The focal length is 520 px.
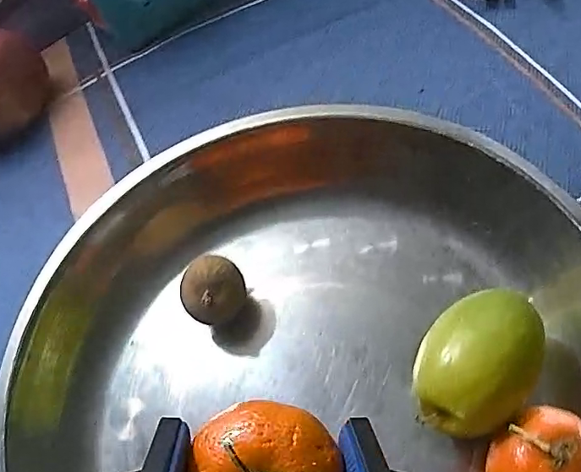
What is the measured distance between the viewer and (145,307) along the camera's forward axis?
210 millimetres

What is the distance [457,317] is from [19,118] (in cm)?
26.9

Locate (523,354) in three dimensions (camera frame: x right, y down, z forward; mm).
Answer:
(70, 33, 141)

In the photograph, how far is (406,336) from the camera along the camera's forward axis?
186 millimetres

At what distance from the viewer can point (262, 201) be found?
219mm

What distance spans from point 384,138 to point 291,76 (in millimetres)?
89

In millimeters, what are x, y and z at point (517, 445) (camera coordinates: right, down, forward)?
(68, 60, 134)

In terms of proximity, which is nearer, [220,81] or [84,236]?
[84,236]

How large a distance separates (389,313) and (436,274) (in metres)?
0.024

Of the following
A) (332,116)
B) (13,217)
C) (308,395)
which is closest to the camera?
(308,395)

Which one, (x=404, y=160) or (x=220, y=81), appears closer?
(x=404, y=160)

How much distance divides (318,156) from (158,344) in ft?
0.330

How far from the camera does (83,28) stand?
0.352 metres

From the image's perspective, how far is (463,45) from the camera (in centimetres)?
25.9

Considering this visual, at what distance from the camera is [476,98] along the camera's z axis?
23.8 centimetres

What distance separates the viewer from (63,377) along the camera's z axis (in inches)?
7.38

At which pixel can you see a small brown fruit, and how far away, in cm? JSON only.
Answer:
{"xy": [213, 290], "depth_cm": 18.6}

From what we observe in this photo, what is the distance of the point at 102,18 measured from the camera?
0.296m
